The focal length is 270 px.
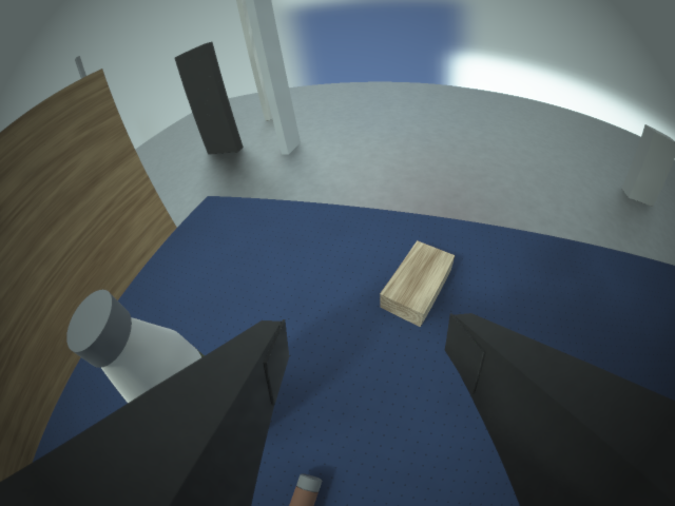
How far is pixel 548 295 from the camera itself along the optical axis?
213mm

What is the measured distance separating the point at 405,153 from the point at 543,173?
3.331 ft

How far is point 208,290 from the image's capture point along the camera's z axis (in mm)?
277

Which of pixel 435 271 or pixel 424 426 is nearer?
pixel 424 426

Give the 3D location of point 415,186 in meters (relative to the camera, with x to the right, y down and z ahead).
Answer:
(0.436, -0.376, 1.455)

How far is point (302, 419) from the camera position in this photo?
0.578ft

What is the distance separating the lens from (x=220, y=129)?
6.720 feet

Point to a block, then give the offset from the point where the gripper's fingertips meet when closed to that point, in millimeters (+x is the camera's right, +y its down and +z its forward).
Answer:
[417,283], offset (56, -6, 126)

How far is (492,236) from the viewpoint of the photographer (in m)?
0.279

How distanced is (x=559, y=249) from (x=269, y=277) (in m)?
0.340

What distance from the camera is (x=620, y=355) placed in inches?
5.76

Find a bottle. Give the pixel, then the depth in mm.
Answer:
(127, 345), 81 mm

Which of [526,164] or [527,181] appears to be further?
[526,164]

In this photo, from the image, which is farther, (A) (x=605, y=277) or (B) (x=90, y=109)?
(B) (x=90, y=109)

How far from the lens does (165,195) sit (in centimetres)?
186.5

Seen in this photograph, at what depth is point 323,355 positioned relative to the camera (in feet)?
0.696

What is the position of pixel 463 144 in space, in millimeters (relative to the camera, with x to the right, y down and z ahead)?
(951, -816, 1790)

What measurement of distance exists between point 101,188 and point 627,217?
2469 mm

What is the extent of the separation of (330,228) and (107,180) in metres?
0.444
